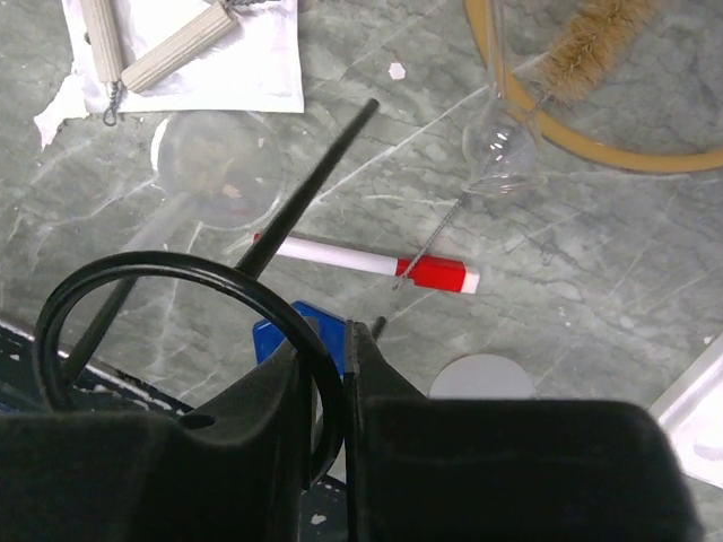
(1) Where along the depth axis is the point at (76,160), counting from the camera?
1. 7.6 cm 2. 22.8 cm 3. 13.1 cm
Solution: 2
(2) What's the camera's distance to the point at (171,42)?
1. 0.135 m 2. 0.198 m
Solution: 2
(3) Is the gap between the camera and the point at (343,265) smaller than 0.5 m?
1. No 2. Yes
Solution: 2
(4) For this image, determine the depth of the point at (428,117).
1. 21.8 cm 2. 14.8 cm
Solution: 1
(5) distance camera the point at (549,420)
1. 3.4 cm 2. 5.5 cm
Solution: 1
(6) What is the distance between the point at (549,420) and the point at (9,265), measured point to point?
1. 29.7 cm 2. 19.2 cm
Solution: 1
